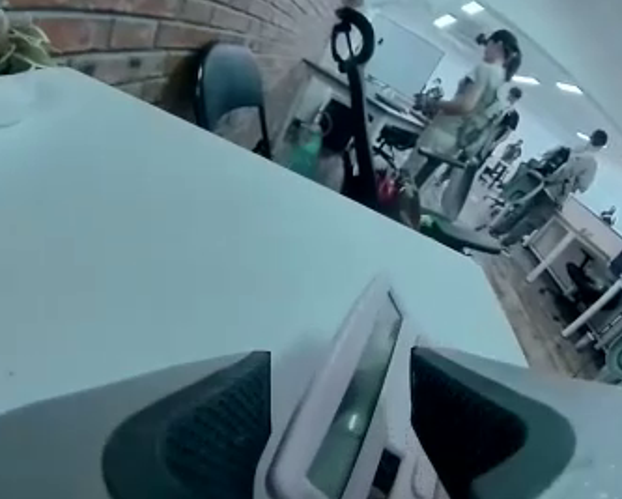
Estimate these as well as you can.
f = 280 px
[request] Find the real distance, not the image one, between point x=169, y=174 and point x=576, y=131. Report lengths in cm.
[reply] 527.1 centimeters
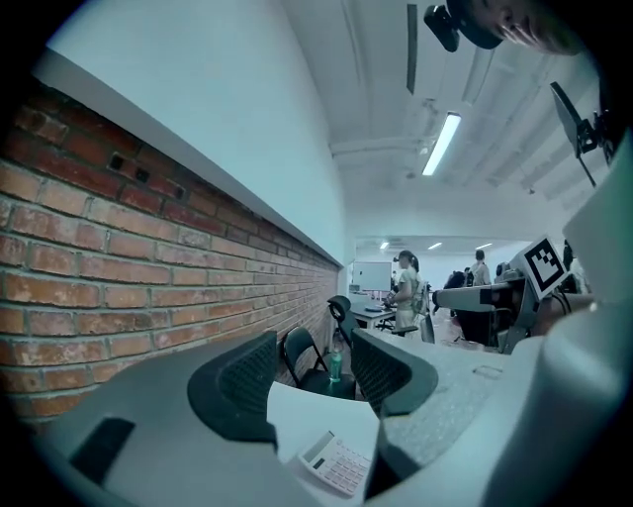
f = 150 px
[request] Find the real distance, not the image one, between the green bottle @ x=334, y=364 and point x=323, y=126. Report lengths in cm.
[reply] 237.7 centimeters
